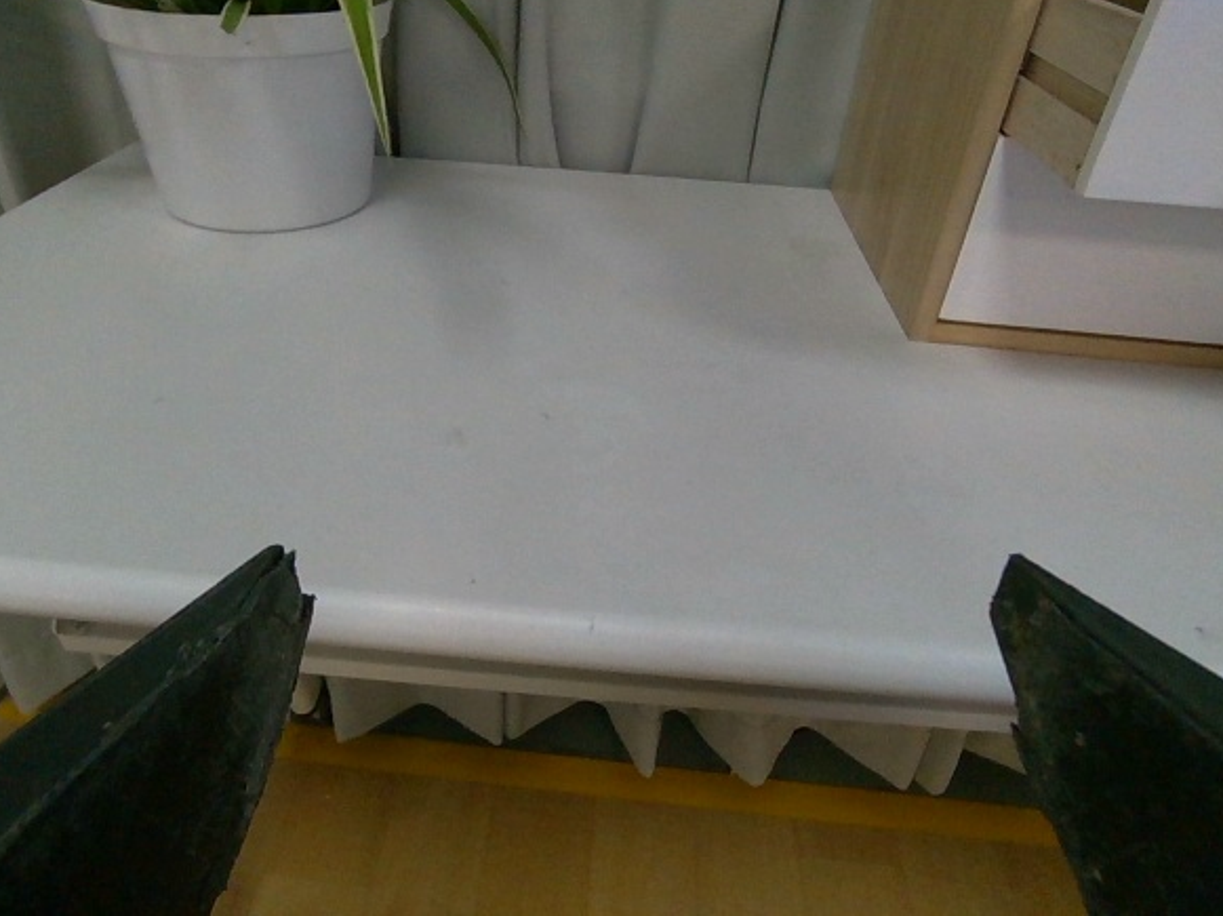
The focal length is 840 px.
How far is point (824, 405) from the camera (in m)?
0.415
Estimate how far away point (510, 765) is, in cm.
102.6
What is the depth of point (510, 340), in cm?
45.2
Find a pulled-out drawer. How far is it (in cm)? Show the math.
Position in the image: (1173, 106)
Edges: (1119, 5), (1119, 198)
Size in pixels = 198 - 5 = 193 px
Actual size ≈ 7.1 cm
Depth = focal length * actual size / size in pixels = 840 * 7.1 / 193 = 30.9 cm
